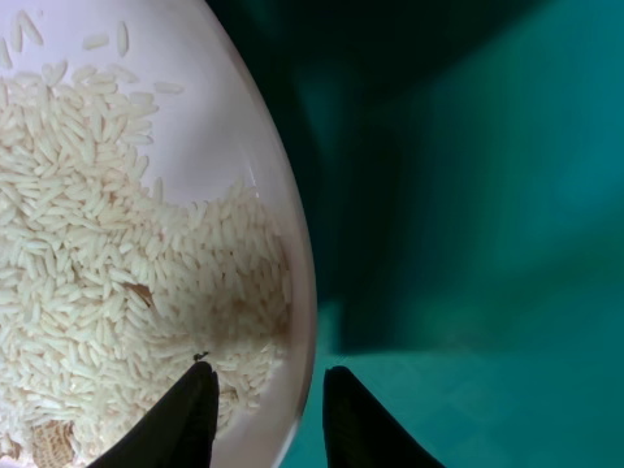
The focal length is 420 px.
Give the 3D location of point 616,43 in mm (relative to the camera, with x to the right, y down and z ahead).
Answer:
(55, -34, 81)

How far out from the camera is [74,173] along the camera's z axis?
8.9 cm

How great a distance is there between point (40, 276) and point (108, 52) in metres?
0.055

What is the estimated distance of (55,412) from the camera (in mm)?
111

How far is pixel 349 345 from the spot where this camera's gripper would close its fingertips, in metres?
0.024

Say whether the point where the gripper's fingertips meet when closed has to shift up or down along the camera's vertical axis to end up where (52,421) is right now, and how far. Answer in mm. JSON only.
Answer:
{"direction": "down", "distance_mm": 20}

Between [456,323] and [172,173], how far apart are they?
0.074 metres

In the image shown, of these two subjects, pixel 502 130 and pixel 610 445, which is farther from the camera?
pixel 610 445

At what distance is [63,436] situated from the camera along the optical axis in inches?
4.52

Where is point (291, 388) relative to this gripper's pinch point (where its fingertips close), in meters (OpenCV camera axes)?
(0.005, 0.001, 0.002)

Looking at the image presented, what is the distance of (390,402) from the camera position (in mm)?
111

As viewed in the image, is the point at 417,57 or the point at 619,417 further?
the point at 619,417

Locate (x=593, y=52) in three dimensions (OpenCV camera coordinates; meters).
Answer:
(0.051, -0.033, 0.082)

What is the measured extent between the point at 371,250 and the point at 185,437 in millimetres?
55

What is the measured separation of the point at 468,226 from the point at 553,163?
0.066ft

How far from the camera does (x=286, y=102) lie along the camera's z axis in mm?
90

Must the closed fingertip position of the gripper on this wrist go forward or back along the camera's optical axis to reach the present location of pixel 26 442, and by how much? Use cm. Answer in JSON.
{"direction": "forward", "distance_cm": 2.3}

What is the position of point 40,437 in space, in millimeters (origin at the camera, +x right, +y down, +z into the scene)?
(-79, 60, 116)

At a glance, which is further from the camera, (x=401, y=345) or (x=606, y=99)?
(x=401, y=345)

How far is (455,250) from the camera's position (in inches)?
3.81

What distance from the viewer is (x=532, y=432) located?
11.0 cm

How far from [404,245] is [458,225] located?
0.012 m

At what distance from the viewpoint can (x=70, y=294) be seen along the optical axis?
3.83 inches

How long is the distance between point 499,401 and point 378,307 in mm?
39

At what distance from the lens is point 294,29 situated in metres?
0.085
